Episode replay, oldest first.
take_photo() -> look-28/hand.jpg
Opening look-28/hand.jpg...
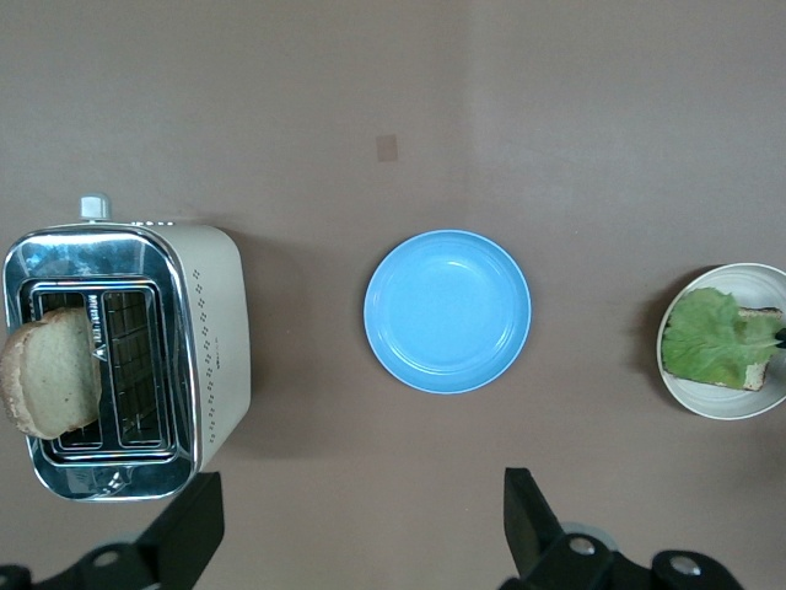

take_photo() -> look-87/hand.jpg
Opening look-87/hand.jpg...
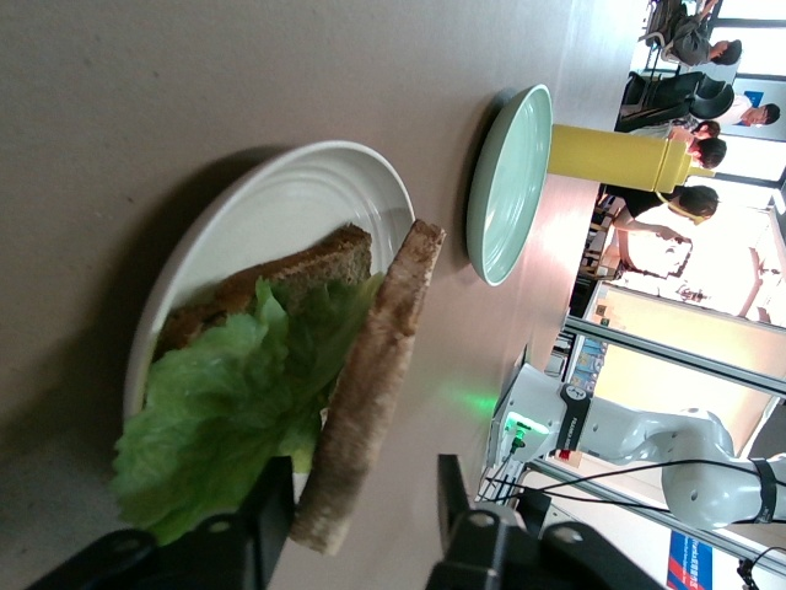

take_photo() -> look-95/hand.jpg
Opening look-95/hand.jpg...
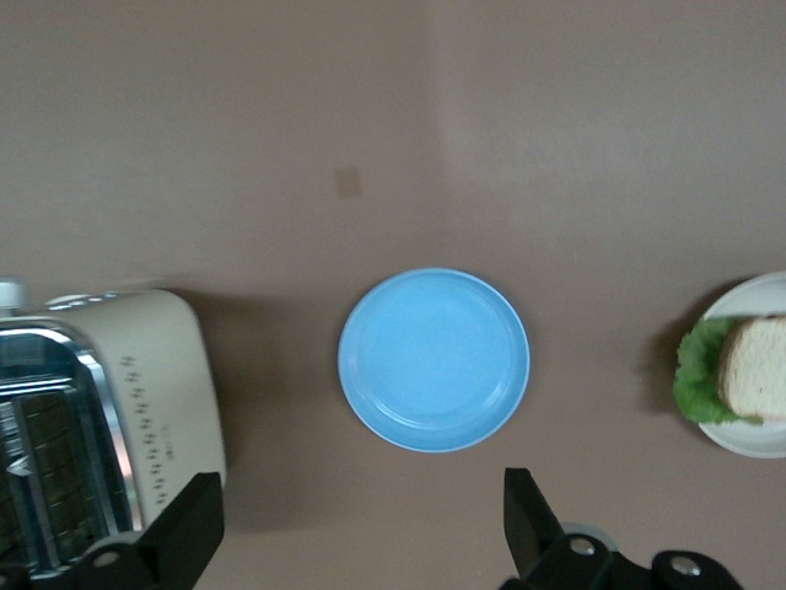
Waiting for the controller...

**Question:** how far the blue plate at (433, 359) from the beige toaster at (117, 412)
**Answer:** about 0.296 metres

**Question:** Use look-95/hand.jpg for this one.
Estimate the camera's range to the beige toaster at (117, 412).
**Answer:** about 0.349 metres

